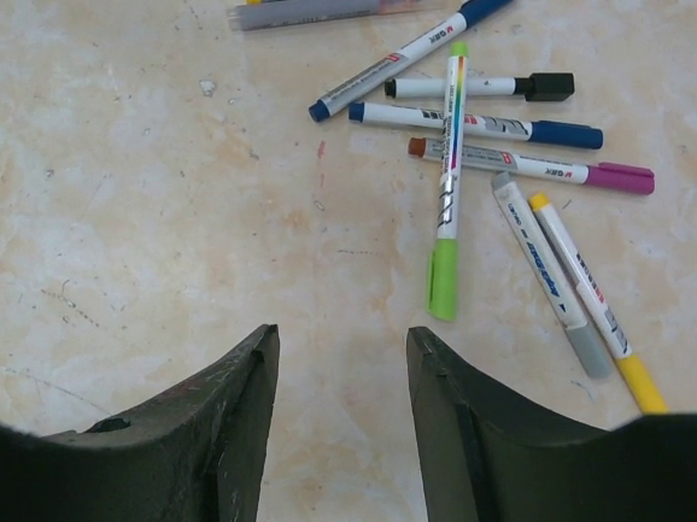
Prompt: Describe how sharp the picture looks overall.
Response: Slightly soft, but clear enough

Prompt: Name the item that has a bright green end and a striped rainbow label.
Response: A marker pen

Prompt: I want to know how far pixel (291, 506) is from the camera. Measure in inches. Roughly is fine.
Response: 9

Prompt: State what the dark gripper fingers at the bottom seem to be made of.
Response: Black plastic

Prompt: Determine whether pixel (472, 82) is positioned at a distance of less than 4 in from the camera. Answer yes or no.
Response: no

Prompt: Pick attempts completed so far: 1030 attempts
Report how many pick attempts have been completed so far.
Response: So far, 1030 pick attempts have been completed.

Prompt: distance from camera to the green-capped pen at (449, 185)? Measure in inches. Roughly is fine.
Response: 9

